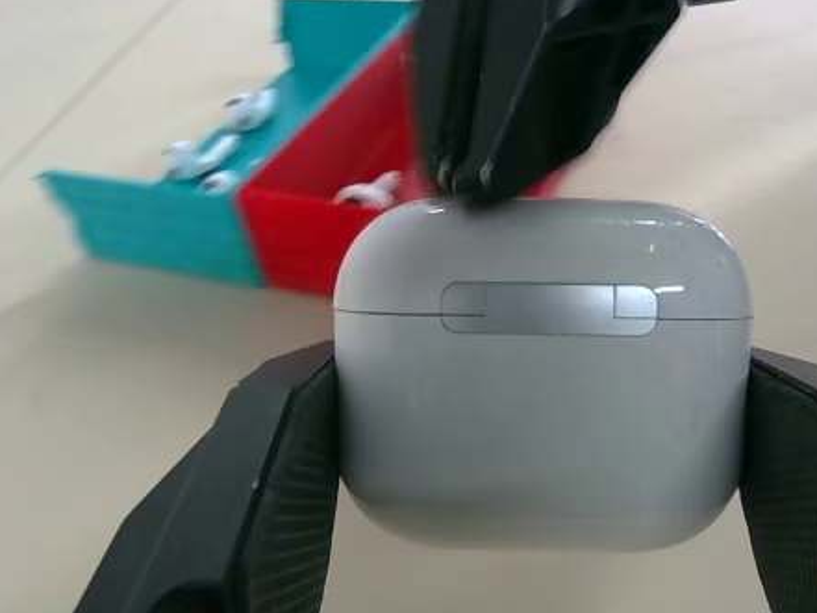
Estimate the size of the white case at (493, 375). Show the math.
Physical size ≈ 5.0 cm
Endpoints: (338, 375), (747, 375)
Size in pixels = 747 - 338 = 409 px
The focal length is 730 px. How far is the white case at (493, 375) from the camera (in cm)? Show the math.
Depth = focal length · physical size / size in pixels = 730 · 5.0 / 409 = 8.9 cm
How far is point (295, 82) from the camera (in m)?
0.417
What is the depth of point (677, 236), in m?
0.087
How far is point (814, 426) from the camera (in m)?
0.076
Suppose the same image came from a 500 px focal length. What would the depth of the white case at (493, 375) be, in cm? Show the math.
Depth = focal length · physical size / size in pixels = 500 · 5.0 / 409 = 6.1 cm
